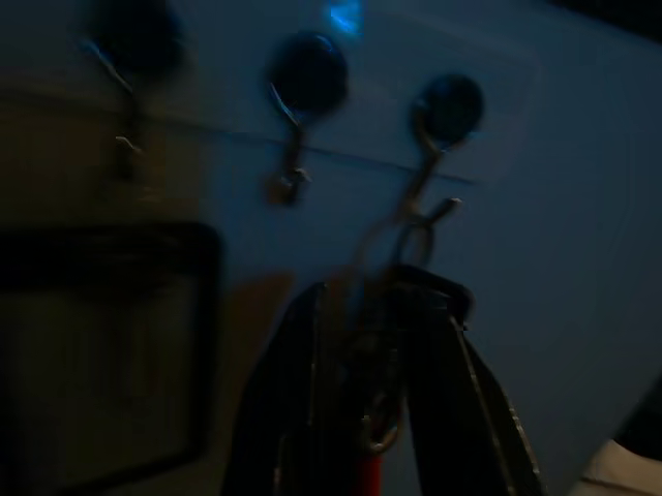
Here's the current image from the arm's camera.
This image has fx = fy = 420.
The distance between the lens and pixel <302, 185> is 108 millimetres.
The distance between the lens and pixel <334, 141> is 113 millimetres.
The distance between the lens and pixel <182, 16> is 83 millimetres.
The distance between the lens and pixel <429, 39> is 107 millimetres.
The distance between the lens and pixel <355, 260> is 126 millimetres.
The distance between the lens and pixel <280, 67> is 96 millimetres.
